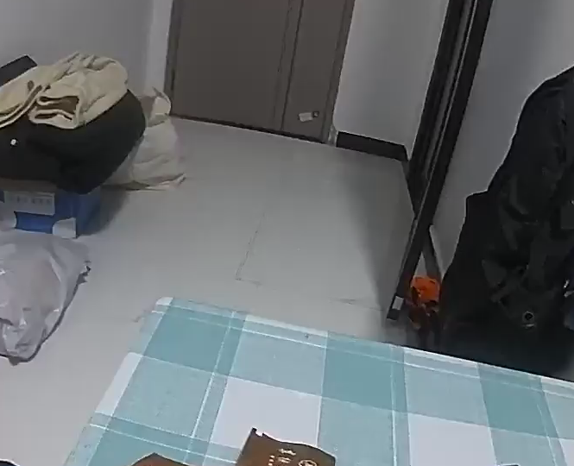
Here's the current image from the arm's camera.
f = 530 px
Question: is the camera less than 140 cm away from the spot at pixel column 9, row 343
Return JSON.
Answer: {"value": true}

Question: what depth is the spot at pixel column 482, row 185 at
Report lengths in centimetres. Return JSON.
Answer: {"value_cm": 113.3}

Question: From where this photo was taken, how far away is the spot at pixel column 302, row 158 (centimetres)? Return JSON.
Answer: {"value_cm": 230.3}

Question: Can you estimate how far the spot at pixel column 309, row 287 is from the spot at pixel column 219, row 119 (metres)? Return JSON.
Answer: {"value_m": 1.505}

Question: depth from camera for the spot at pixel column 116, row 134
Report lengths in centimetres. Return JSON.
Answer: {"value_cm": 124.1}

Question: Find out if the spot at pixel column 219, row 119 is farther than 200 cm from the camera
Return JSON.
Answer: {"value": true}

